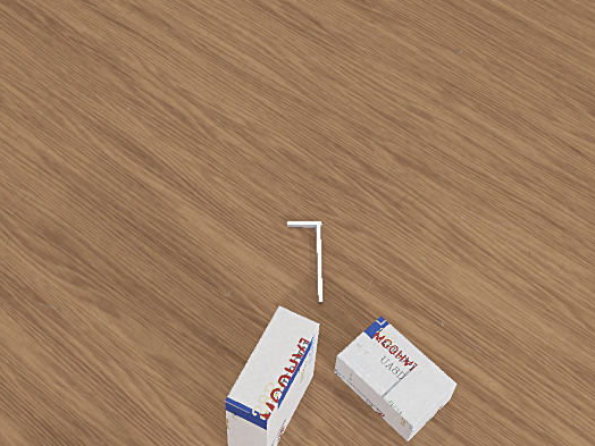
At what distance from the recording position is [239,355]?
671 millimetres

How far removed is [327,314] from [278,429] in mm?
106

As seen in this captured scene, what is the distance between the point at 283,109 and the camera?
79.3 centimetres

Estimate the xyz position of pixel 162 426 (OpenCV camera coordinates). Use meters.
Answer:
(-0.091, 0.137, 0.641)

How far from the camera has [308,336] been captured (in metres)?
0.591

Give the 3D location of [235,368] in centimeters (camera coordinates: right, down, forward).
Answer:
(-4.3, 10.2, 66.6)

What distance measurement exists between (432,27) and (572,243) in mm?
241

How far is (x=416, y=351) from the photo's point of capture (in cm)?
64.6

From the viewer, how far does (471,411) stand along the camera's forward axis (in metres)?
0.656

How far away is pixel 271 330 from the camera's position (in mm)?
592

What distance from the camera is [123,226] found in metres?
0.725

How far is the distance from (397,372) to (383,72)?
294 mm

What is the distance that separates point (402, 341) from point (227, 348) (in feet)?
0.405

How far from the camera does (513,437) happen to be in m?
0.647

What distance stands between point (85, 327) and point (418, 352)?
0.236 m

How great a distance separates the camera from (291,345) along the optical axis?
58.7 cm

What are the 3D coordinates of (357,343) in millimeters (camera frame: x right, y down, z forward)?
(40, 82, 648)
